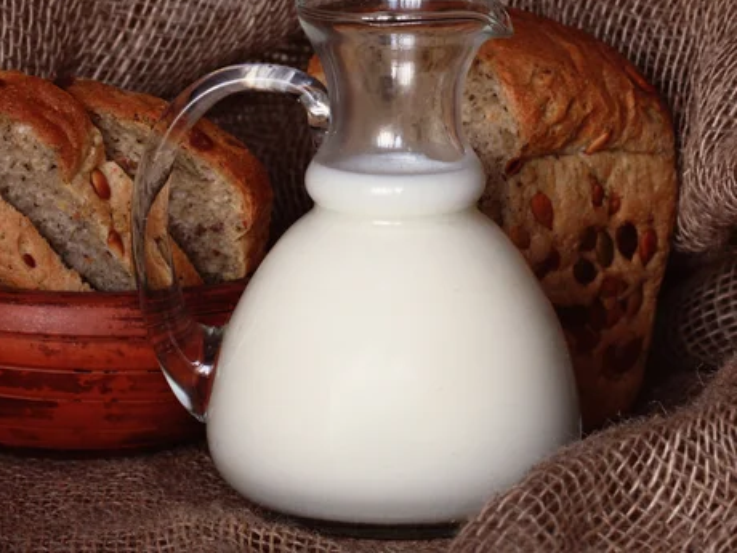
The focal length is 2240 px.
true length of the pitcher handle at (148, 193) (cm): 12.3
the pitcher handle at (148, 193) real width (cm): 7.5
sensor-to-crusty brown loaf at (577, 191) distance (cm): 91.6
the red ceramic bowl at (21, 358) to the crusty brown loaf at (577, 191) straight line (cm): 23.7
